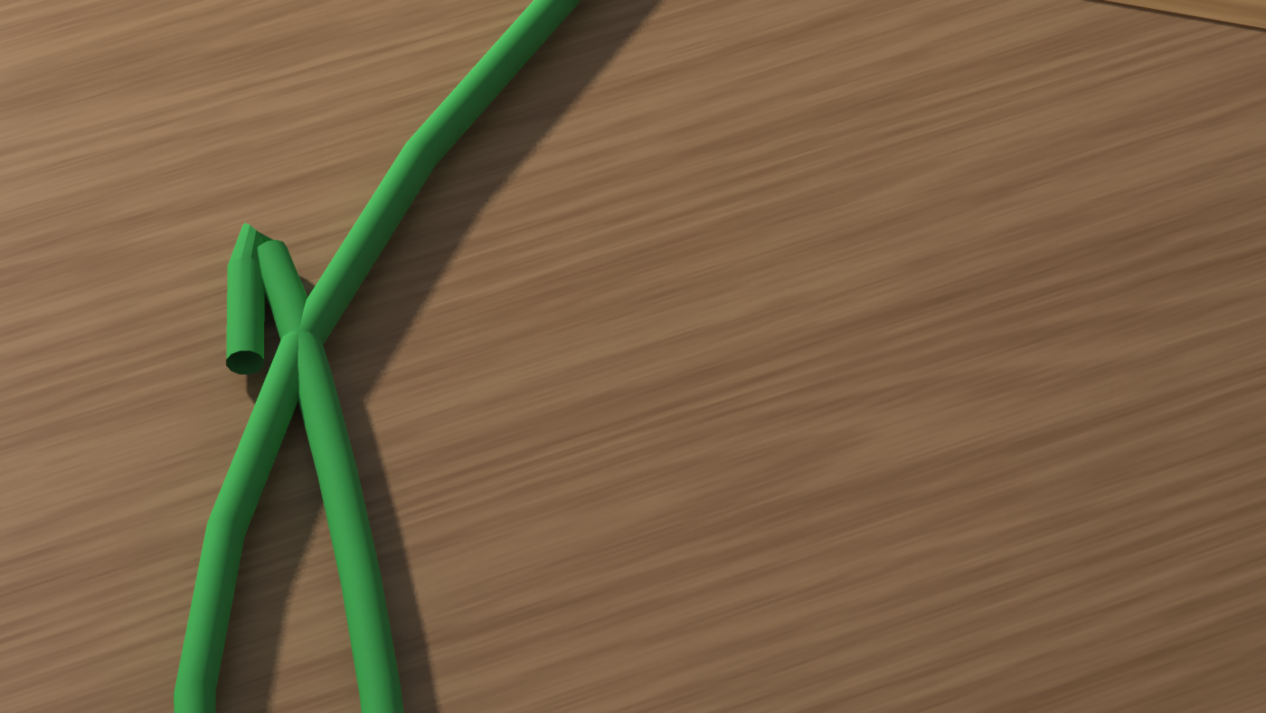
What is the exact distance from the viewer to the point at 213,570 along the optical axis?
471mm

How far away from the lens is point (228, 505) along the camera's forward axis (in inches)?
18.82

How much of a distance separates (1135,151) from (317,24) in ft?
0.44

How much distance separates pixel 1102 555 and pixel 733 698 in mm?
57

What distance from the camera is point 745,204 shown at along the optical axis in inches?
20.43

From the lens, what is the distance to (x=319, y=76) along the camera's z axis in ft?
1.77

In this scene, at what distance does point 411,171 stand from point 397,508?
6.1cm

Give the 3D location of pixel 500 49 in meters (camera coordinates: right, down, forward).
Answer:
(-0.021, -0.049, 0.534)

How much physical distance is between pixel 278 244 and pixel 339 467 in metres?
0.04

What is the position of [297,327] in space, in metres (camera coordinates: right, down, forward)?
(-0.050, -0.004, 0.499)

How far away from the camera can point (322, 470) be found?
0.48 m

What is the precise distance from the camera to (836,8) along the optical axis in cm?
54.5

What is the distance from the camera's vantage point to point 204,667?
0.46 metres

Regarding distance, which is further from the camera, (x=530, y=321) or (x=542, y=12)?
(x=542, y=12)

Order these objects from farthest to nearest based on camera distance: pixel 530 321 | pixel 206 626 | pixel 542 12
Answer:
pixel 542 12 → pixel 530 321 → pixel 206 626

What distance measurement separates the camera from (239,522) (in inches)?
18.79

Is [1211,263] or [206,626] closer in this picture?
[206,626]

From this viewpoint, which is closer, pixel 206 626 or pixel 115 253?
pixel 206 626

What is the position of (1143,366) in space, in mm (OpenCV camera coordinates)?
(75, 2, 495)

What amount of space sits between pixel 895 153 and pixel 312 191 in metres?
0.09

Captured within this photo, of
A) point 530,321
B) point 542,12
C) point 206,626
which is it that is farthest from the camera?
point 542,12

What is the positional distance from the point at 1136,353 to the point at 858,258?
0.04 m

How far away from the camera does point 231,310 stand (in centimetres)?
50.2
